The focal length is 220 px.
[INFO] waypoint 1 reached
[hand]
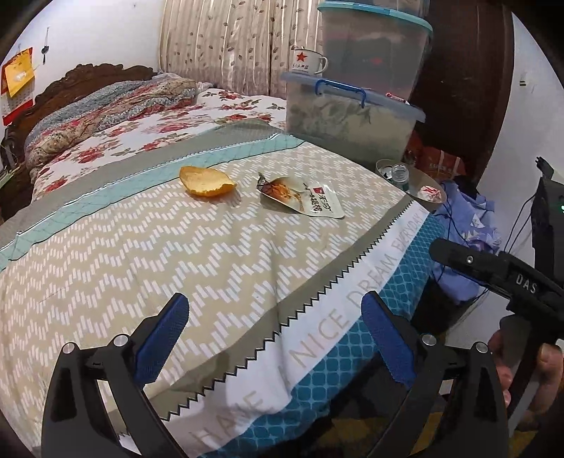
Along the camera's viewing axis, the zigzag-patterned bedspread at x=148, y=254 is 20.4 centimetres out.
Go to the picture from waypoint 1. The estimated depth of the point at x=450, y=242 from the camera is 12.5 centimetres.
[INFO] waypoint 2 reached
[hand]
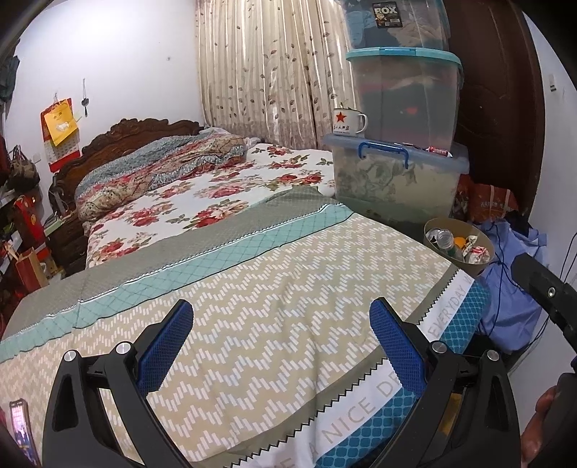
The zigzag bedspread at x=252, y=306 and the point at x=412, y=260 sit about 30.9 centimetres from each other.
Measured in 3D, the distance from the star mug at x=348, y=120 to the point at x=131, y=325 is 74.2 centimetres.
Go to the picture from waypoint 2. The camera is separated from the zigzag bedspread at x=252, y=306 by 31.7 centimetres.
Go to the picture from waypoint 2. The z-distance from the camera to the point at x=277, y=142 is 169.7 centimetres.
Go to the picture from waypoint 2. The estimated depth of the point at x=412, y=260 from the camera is 37.6 centimetres.
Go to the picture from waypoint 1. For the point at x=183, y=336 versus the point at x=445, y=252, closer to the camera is the point at x=445, y=252.
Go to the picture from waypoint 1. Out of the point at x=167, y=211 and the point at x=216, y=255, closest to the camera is the point at x=216, y=255.
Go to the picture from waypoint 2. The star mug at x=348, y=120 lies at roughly 58.5 centimetres from the camera.
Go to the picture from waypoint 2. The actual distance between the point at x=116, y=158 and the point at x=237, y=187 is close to 159.5 centimetres.
